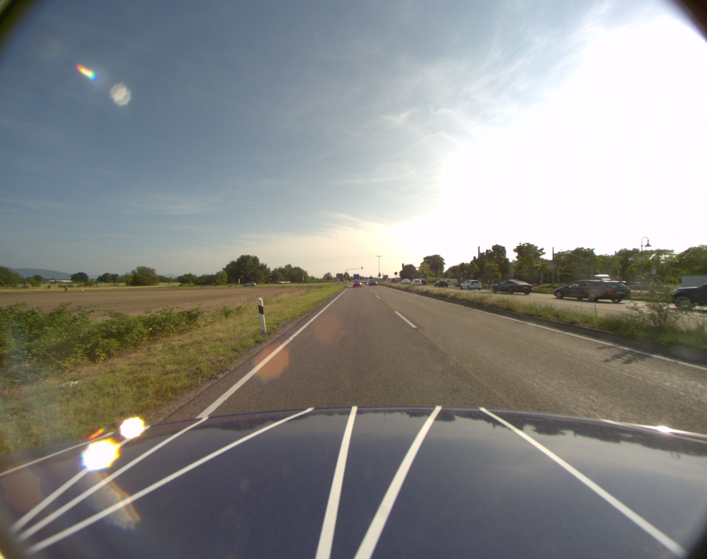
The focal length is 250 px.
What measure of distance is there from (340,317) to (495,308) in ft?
21.8

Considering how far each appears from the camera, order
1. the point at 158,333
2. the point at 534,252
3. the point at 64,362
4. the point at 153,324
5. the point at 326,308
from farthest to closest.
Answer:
the point at 534,252 → the point at 326,308 → the point at 153,324 → the point at 158,333 → the point at 64,362

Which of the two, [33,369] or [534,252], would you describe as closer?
[33,369]

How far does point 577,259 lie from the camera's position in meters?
52.6

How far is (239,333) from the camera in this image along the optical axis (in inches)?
317

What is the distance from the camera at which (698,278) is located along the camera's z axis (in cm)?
3735

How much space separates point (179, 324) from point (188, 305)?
17957 millimetres

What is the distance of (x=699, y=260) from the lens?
4371cm

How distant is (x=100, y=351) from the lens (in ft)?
21.5

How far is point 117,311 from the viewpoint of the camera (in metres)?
20.5

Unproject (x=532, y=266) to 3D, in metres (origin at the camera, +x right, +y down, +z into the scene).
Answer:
(23.80, -2.07, 33.27)

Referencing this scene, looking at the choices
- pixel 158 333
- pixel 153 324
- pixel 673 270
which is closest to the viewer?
pixel 158 333

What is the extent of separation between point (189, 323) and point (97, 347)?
11.7ft

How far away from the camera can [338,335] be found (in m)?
7.55

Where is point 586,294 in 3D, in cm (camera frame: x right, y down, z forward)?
(1581, 87, 1695)

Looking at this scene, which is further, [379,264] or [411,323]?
[379,264]

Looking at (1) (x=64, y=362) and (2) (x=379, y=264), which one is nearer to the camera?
(1) (x=64, y=362)

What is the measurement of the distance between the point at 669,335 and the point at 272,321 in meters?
11.2

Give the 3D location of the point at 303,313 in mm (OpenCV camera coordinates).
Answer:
(-2543, 1535, 12394)

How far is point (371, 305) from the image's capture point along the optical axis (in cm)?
1572

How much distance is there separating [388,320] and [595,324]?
20.1 feet

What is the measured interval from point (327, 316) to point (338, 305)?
482 cm

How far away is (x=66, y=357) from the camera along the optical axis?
19.3ft
